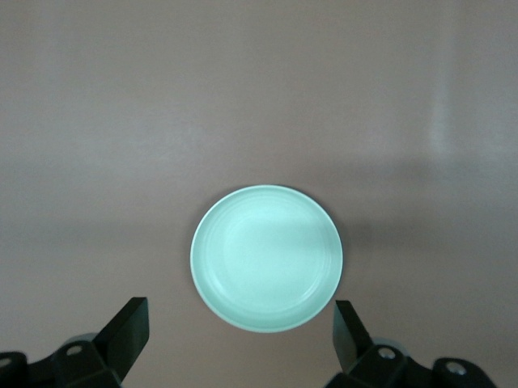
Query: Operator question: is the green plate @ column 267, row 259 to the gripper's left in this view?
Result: No
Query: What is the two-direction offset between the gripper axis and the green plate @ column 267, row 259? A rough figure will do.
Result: The sideways and vertical offset from the gripper's axis to the green plate @ column 267, row 259 is 2 centimeters to the right and 5 centimeters down.
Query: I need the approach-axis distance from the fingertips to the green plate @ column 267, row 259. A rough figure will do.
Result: The forward distance from the fingertips along the tool axis to the green plate @ column 267, row 259 is 27 centimeters.
